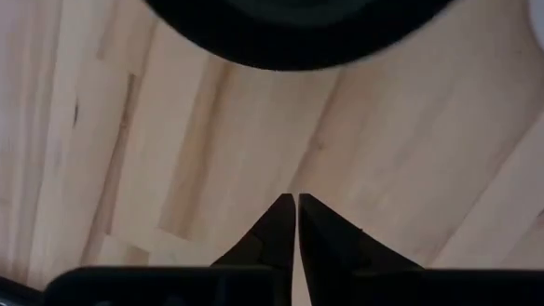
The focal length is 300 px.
distance camera pixel (247,121)
1: 112 millimetres
2: 161 millimetres
3: 231 millimetres
3: 231 millimetres
Which sits in front relative to the camera, pixel (543,244) or pixel (116,260)?
1: pixel (543,244)
2: pixel (116,260)
1: pixel (543,244)
Camera distance of pixel (85,126)?
1: 245 millimetres
2: 366 millimetres
1: 245 millimetres
Estimate, in the real 3D scene, the distance from pixel (247,121) to pixel (248,139).
14 millimetres.
how far pixel (474,37) from pixel (252,86)
1: 51 millimetres
2: 29 millimetres
3: 152 millimetres
4: 88 millimetres
3: 152 millimetres
depth of pixel (474,37)
1: 200 millimetres
2: 1031 millimetres
3: 345 millimetres
4: 596 millimetres
1: 200 millimetres
